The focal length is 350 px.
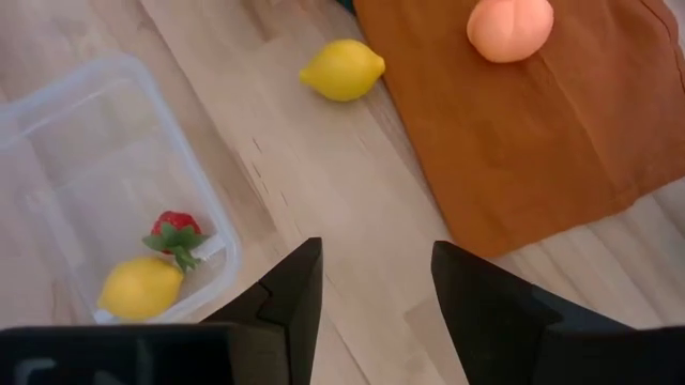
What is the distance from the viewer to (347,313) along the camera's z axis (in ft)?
0.852

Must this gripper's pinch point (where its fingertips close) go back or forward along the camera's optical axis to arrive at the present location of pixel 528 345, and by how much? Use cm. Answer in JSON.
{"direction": "back", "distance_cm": 4.6}

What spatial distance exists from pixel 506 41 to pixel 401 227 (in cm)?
15.3

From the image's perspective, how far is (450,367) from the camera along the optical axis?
252mm

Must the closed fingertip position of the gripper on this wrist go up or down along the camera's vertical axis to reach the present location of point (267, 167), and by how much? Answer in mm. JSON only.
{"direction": "up", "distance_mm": 41}

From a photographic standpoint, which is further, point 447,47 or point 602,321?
point 447,47

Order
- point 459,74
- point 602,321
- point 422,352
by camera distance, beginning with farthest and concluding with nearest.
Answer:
point 459,74 → point 422,352 → point 602,321

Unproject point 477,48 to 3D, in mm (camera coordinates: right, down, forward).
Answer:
(105, -112, 262)

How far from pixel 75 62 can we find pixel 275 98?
0.177 metres

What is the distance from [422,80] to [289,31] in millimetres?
119

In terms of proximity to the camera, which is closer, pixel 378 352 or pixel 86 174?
pixel 378 352

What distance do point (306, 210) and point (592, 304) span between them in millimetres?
224

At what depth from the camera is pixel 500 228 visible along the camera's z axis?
260mm

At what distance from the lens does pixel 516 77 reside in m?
0.271

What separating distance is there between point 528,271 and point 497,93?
138 mm

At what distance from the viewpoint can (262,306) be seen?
6.5 centimetres

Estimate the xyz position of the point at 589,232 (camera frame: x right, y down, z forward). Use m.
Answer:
(0.189, 0.028, 0.261)

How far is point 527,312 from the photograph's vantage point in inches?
2.51

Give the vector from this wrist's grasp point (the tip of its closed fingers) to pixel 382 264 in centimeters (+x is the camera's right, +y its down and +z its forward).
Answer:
(2.2, 3.4, 15.5)

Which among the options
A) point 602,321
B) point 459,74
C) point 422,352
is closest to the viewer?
point 602,321

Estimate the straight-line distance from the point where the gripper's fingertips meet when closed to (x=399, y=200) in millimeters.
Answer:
165

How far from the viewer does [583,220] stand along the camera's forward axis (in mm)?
258

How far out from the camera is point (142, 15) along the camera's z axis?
0.299 metres

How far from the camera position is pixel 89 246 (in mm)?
273

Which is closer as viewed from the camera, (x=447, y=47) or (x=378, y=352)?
(x=378, y=352)

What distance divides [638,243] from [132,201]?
0.392m

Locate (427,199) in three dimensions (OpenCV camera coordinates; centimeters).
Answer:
(6.8, 0.3, 26.9)
